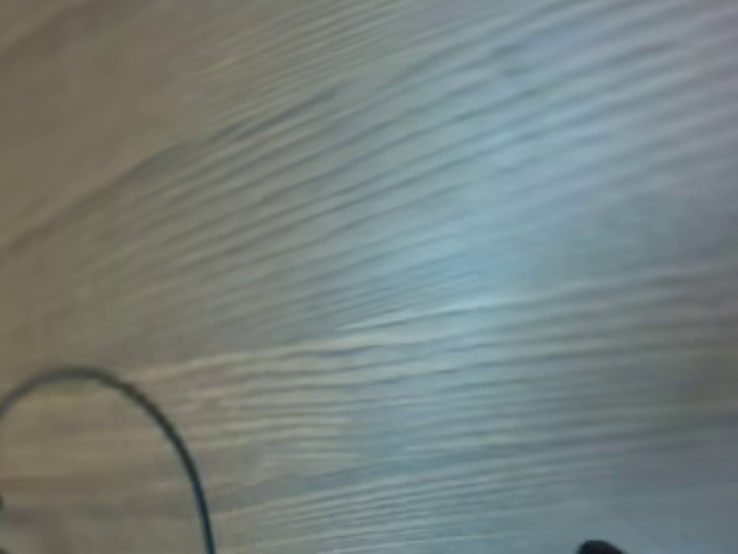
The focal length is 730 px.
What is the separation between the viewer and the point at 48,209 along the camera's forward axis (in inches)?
16.92

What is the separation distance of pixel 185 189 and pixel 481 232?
0.537ft

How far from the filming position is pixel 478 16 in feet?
1.152

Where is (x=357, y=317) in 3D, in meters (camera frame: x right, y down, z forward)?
(-0.007, 0.021, 0.377)

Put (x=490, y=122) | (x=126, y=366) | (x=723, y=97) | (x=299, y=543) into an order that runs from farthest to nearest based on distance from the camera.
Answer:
(x=126, y=366)
(x=299, y=543)
(x=490, y=122)
(x=723, y=97)

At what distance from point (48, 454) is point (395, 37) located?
0.328m

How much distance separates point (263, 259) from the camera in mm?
390

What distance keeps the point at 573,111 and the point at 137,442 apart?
0.297m

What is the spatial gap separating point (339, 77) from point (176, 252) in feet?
0.432

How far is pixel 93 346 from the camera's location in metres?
0.426

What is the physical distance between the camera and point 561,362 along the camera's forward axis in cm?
35.0

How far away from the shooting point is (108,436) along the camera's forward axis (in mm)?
427

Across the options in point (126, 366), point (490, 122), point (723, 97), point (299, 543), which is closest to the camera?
point (723, 97)

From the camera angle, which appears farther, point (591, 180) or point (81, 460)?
point (81, 460)

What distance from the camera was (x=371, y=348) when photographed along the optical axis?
37.6 cm

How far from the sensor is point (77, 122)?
1.376 ft

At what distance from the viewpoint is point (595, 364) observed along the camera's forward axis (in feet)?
1.135

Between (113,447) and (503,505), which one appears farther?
(113,447)

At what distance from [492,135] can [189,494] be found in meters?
0.258

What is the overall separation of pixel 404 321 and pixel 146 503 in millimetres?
197

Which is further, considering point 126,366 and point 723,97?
point 126,366

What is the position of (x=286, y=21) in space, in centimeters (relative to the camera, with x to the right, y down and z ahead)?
(-4.4, -13.1, 37.8)

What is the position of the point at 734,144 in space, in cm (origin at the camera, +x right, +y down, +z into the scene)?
(14.7, -5.4, 32.6)
